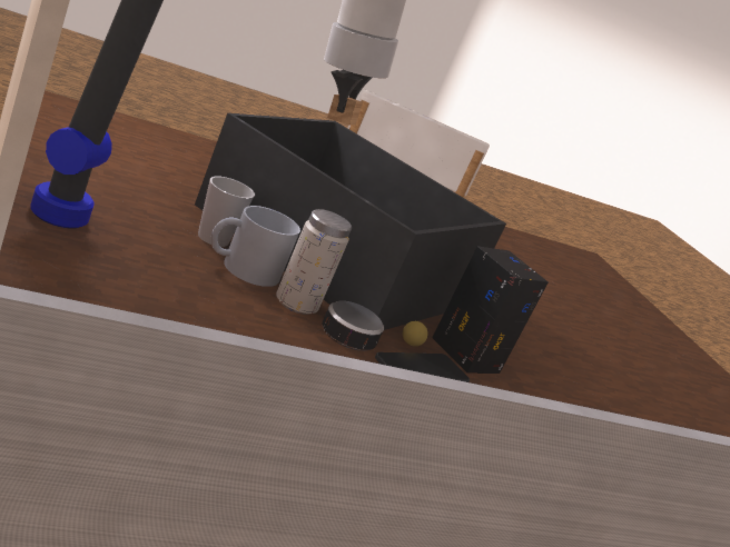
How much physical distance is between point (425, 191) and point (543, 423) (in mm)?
697

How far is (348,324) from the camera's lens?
123.1cm

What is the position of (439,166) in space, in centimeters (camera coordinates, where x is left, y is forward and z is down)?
(-22.7, 272.6, -33.0)

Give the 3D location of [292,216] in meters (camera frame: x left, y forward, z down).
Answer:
(0.113, 1.373, -0.089)

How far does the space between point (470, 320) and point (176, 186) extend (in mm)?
570

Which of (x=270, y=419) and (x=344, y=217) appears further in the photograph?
(x=344, y=217)

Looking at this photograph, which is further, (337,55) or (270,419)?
(337,55)

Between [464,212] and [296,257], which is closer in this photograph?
[296,257]

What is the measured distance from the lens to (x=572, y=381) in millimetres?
1460

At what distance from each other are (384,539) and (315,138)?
34.26 inches

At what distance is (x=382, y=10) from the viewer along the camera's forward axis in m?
1.03

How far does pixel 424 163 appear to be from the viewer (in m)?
2.73

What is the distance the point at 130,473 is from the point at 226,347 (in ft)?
0.52

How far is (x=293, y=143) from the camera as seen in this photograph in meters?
1.59

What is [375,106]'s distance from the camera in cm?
269.2

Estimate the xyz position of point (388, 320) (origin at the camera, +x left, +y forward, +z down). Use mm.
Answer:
(-36, 1340, 71)

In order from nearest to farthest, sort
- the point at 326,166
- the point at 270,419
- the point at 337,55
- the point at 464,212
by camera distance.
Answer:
the point at 270,419, the point at 337,55, the point at 464,212, the point at 326,166

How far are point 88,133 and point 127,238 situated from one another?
168mm

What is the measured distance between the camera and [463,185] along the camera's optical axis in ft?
8.93

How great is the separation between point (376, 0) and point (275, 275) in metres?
0.46

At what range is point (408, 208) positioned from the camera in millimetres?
1593

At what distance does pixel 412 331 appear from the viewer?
1313 millimetres

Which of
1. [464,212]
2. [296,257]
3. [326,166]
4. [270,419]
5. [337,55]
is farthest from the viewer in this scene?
[326,166]
